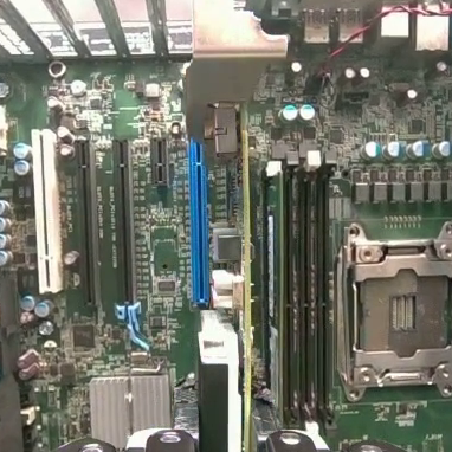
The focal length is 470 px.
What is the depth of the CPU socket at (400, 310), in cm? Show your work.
True size: about 8.3 cm
Endpoints: (399, 240), (403, 385)
Apparent size = sqrt((403 - 399)^2 + (385 - 240)^2) = 145 px
Distance = focal length * true size / apparent size = 470 * 8.3 / 145 = 26.9 cm
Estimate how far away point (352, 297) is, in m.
0.264
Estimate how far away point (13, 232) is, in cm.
25.6
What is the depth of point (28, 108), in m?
0.252
